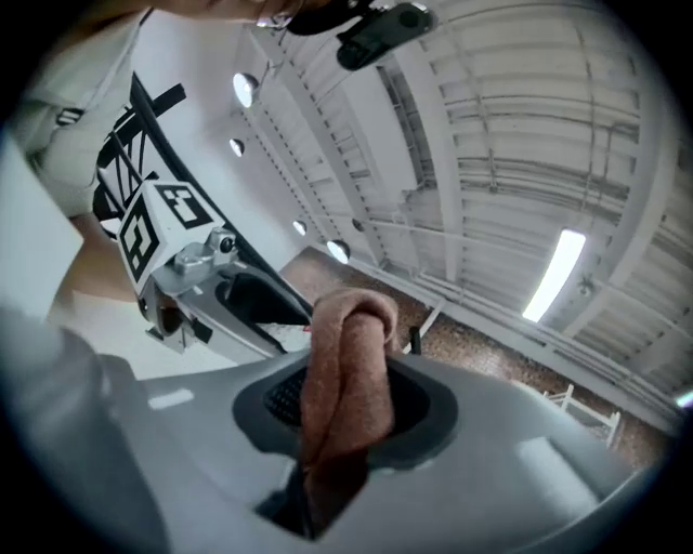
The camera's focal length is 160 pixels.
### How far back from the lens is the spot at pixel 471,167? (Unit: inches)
51.7 in

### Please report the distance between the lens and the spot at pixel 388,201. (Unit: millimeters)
2686 mm

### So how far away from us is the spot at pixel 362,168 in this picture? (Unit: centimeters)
250.7 cm

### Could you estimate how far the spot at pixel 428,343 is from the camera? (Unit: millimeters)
2359 mm

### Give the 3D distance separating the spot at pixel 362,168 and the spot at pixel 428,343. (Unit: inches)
122.7 in

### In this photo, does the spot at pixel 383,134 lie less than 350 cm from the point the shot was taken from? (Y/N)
Y

